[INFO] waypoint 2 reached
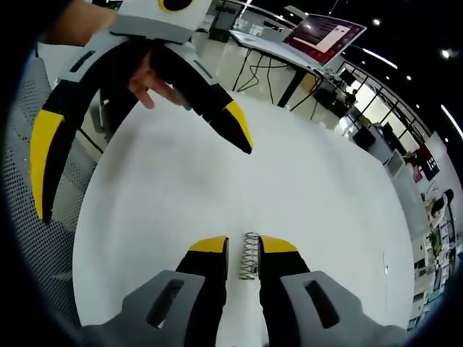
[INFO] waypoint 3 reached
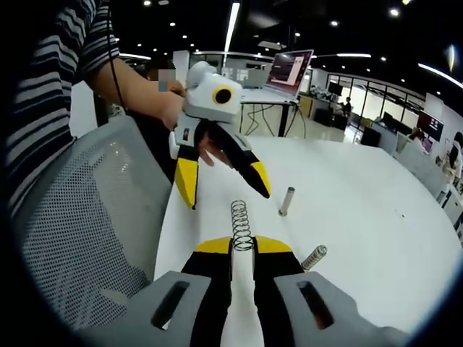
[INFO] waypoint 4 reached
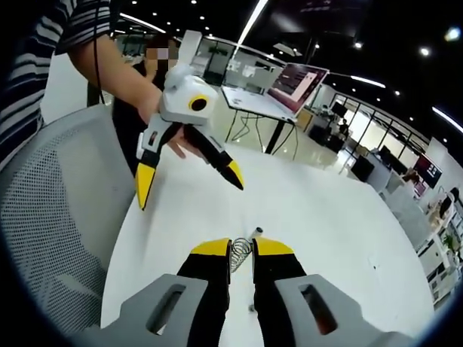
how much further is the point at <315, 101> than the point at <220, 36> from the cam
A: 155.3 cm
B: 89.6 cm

B

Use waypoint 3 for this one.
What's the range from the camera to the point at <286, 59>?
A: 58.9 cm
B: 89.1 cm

A

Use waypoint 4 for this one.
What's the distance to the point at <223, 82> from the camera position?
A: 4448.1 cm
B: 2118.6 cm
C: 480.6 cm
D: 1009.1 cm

C

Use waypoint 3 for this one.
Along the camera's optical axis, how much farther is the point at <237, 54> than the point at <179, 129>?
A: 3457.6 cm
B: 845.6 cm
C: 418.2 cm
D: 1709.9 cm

C

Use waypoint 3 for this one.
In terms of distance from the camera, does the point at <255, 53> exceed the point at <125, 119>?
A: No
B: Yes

B

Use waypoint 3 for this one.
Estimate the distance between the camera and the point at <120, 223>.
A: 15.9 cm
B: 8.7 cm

A

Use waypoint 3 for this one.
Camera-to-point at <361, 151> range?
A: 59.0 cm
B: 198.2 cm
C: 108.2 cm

A

